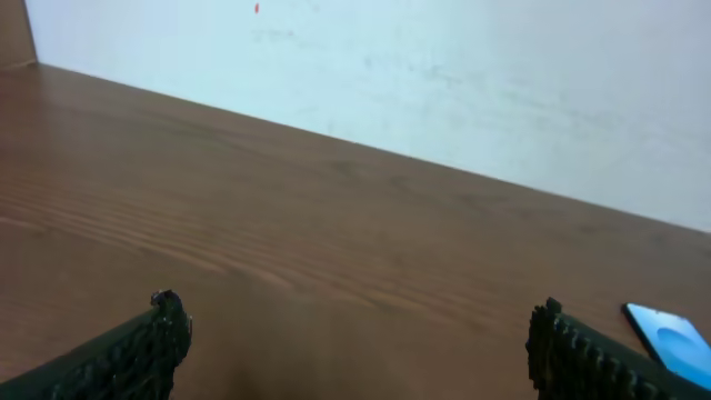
Centering the tool tip on the phone calls for a sideways translation of 32.3 cm right.
Relative to the camera, the phone sits at a depth of 36.7 cm.
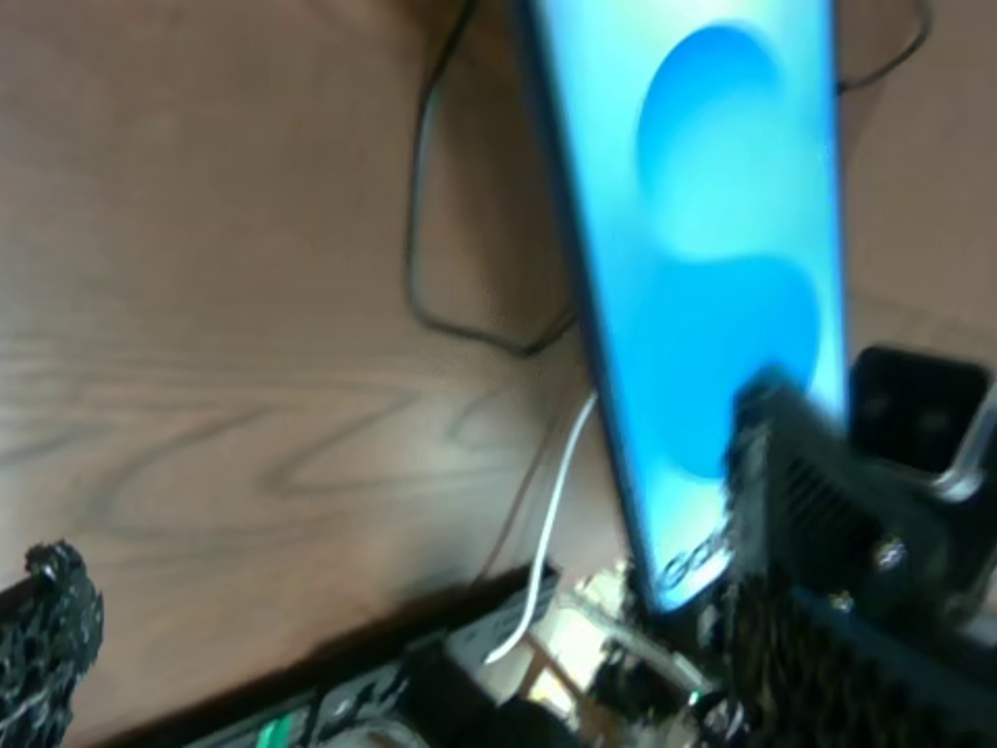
Centering the tool tip on the phone near column 684, row 90 calls for a sideways translation of 4.9 cm right.
Relative to the camera, the phone near column 684, row 90 sits at a depth of 12.1 cm.
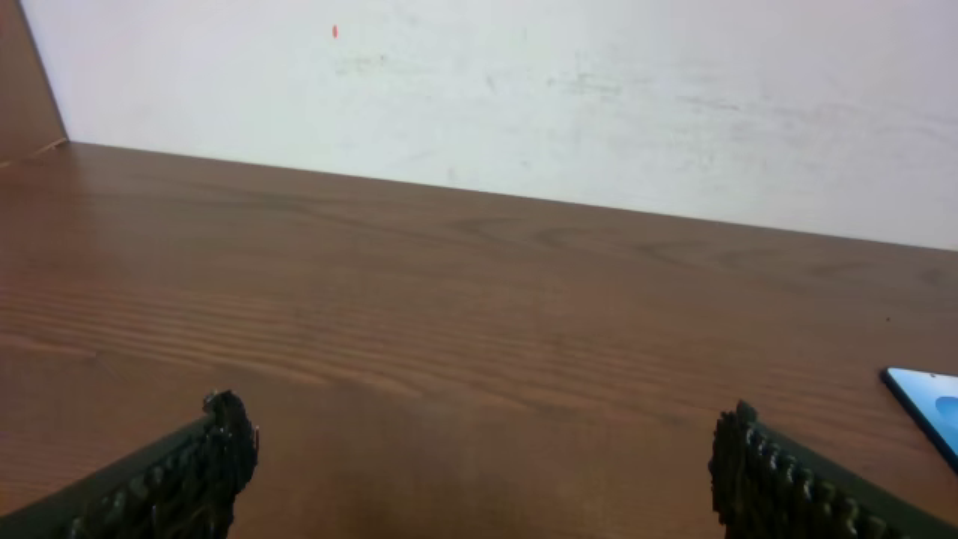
Centering the tool tip on the phone calls for a sideways translation of 33.8 cm right.
Relative to the camera, the phone sits at a depth of 36.7 cm.
